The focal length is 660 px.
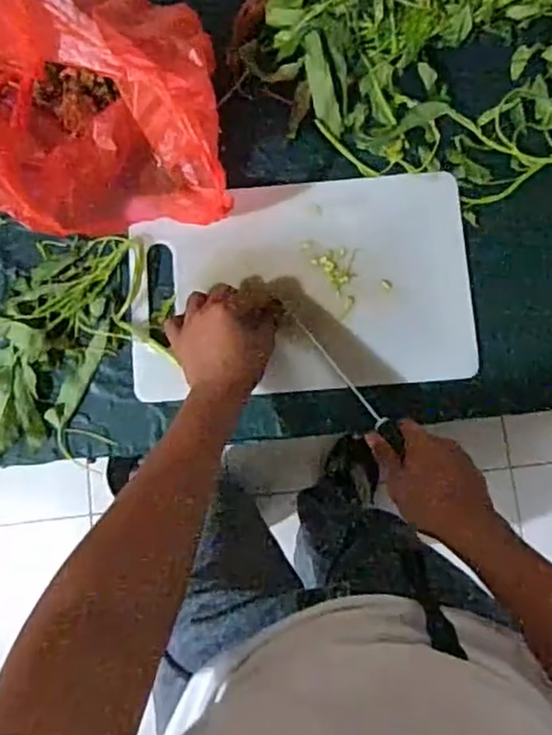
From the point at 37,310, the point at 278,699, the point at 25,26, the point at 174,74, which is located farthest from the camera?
the point at 37,310

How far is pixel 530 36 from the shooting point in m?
0.716

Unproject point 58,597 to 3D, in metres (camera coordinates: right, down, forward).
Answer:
(-0.136, 0.140, 0.435)

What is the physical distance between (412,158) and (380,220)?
83mm

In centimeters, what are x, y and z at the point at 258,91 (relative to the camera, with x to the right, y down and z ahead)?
(-2.0, -31.8, 72.0)

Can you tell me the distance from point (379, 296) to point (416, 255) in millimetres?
60

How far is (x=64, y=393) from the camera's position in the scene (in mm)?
715

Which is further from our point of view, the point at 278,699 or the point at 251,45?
the point at 251,45

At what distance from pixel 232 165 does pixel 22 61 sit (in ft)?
0.810

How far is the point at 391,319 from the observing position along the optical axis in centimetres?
70.4

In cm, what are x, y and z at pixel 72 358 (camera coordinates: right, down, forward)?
(-21.9, -1.4, 71.5)

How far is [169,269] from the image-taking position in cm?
72.4

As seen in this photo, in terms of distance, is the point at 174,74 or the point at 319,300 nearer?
the point at 174,74

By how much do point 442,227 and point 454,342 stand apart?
4.93 inches

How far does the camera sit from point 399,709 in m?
0.392

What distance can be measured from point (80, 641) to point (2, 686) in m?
0.051

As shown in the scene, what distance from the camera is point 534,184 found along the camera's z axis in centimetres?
72.6

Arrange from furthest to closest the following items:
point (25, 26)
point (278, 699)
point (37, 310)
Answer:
point (37, 310)
point (25, 26)
point (278, 699)

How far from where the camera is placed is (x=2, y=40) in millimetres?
545

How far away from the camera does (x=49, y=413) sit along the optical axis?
2.336ft

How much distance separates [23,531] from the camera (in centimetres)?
159.1

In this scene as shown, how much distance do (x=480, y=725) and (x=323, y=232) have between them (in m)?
0.480

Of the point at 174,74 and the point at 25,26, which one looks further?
the point at 174,74
